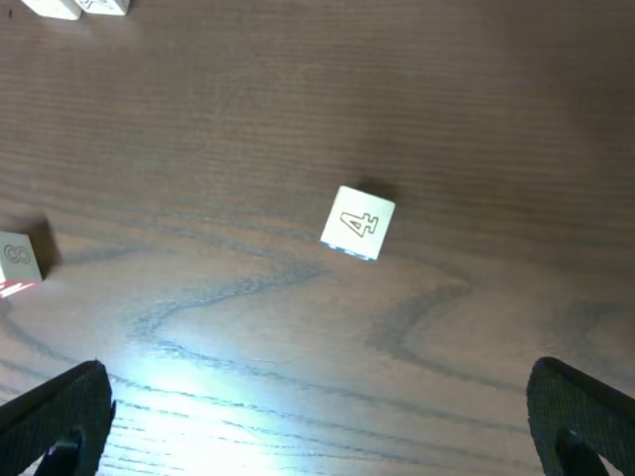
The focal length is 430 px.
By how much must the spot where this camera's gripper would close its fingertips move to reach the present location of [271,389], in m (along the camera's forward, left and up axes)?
(0.144, 0.024, -0.050)

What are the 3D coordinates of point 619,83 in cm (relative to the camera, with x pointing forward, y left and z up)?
(24.1, -17.0, 8.7)

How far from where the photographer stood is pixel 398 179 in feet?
0.804

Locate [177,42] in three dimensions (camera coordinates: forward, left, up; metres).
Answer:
(0.263, 0.087, 0.121)

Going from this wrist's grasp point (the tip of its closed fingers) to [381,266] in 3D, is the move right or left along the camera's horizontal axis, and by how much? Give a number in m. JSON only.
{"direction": "right", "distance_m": 0.037}

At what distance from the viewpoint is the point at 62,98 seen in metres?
0.265

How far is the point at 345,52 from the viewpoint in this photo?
254 millimetres

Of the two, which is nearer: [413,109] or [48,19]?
[413,109]

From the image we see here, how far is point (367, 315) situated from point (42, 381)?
0.194m

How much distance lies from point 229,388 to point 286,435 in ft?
0.134

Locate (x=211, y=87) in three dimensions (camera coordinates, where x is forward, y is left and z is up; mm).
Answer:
(258, 65, 91)

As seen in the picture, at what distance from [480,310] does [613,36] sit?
17.4 cm

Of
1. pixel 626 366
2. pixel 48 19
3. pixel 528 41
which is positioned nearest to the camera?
pixel 626 366

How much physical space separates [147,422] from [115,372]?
0.034 m

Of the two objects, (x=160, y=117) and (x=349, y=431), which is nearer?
(x=349, y=431)

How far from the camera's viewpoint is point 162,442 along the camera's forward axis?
0.240 metres

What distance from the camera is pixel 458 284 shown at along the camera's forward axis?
237 mm

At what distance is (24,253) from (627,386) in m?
0.344

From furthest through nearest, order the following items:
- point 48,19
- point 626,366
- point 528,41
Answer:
point 48,19
point 528,41
point 626,366

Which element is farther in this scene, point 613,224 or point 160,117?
point 160,117

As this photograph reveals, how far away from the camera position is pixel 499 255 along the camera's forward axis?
23.7cm

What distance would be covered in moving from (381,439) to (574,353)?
0.113 meters

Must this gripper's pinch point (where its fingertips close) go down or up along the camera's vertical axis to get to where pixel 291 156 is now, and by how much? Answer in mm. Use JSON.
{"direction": "up", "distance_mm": 82}

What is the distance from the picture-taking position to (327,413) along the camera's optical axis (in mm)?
235

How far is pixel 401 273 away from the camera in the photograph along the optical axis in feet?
0.787

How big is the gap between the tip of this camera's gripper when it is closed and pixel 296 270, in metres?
0.150

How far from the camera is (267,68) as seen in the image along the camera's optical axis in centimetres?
25.7
